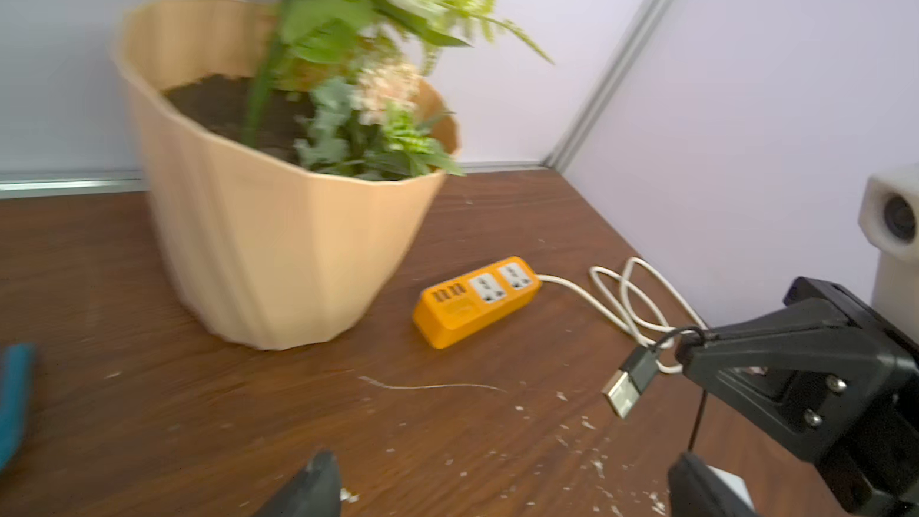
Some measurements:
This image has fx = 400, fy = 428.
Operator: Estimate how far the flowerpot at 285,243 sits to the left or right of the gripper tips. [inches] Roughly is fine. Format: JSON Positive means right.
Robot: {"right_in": -5}
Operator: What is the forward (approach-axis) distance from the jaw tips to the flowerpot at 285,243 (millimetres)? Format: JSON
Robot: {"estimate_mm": 134}
